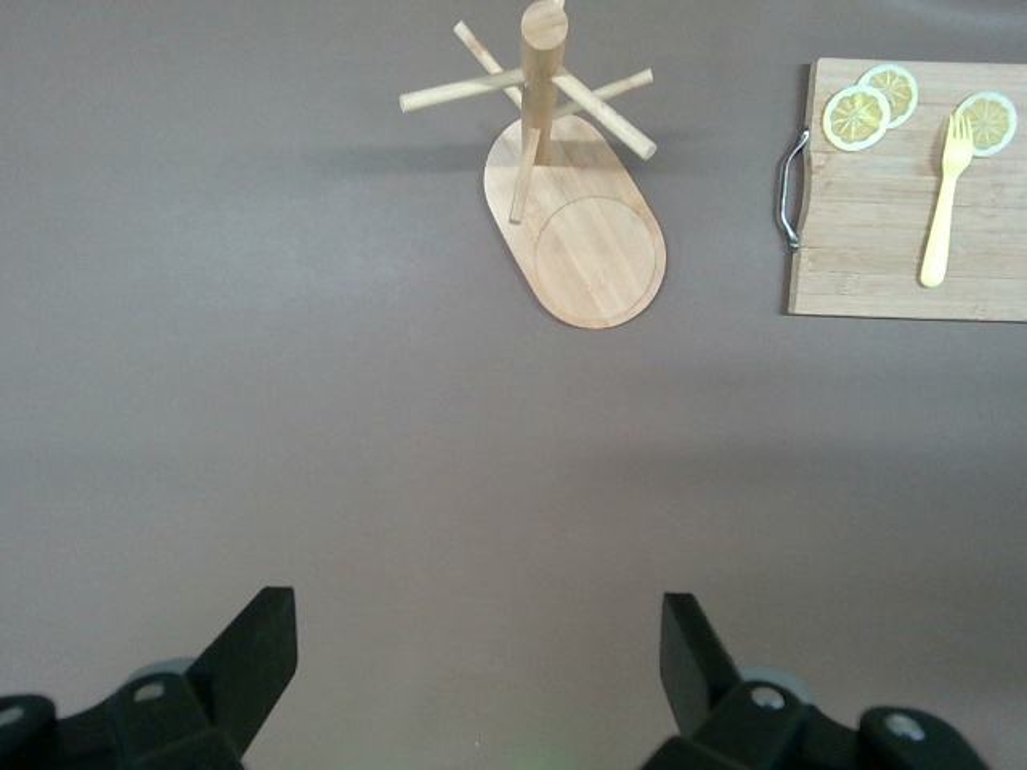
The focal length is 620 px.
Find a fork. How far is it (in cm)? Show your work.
Position in the image: (957, 156)
Edge pixels: (933, 286), (965, 115)
Size in the image = √((965 − 933)² + (286 − 115)²) = 174 px
Physical size ≈ 16.2 cm
Distance = focal length × physical size ÷ size in the image = 620 × 16.2 ÷ 174 = 57.7 cm
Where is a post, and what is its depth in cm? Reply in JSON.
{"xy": [543, 24], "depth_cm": 31.7}
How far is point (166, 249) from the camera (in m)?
0.622
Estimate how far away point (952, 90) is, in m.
0.585
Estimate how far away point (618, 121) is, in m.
0.346
